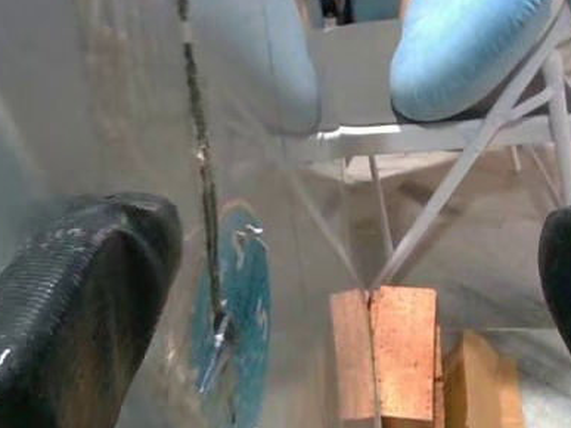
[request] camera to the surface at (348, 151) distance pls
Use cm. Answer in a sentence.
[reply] Measured from the camera, the surface at (348, 151) is 80.1cm away.
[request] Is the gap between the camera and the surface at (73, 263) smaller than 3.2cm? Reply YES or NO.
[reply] NO
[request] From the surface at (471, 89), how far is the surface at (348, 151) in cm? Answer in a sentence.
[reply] The surface at (348, 151) lies at a distance from the surface at (471, 89) of about 18.9cm.
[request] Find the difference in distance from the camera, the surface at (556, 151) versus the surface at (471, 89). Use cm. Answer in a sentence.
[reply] With the surface at (471, 89) set to zero depth, the surface at (556, 151) sits at 10.2cm.
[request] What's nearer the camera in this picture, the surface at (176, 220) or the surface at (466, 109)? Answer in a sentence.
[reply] In the depth comparison of the surface at (176, 220) and the surface at (466, 109), the closer one is the surface at (176, 220).
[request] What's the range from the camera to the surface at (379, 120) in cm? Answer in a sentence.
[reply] The distance between the lens and the surface at (379, 120) is 78.7cm.
